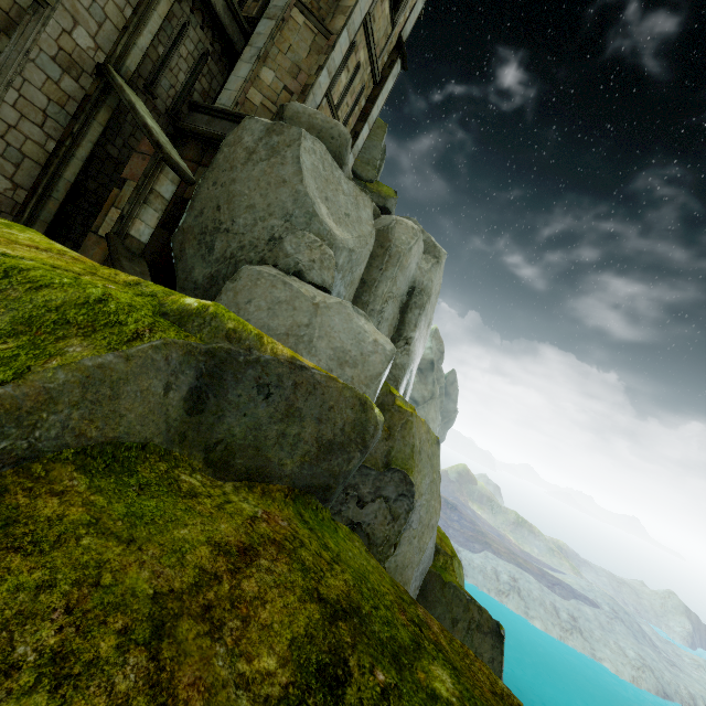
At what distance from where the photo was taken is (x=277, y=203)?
9156 mm

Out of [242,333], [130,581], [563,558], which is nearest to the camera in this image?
[130,581]

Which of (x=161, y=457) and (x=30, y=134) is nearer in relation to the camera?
(x=161, y=457)

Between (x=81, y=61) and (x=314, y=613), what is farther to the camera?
(x=81, y=61)

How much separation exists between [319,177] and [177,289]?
5.12 metres

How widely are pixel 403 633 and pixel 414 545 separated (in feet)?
32.6

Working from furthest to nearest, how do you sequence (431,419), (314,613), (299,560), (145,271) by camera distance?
(431,419) > (145,271) > (299,560) > (314,613)

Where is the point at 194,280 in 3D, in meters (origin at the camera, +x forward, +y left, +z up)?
(9.36, 4.20, 1.92)

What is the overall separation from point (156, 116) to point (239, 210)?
4811 mm

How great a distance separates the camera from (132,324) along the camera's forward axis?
2.32 m

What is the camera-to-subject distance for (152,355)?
2.30 metres

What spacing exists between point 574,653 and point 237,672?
186 ft

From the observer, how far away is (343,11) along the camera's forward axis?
1270 centimetres

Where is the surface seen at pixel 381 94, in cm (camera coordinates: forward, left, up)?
(1672, -133, 1225)

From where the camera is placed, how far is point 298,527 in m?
2.67

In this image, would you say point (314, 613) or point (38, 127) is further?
point (38, 127)

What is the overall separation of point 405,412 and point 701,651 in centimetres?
9758

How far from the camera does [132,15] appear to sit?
8.92 m

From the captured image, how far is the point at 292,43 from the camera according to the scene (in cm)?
1210

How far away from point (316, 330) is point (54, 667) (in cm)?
672

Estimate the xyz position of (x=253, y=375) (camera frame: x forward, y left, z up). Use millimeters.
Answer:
(2963, 838, -190)

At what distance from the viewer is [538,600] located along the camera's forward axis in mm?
44906

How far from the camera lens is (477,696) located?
224 centimetres
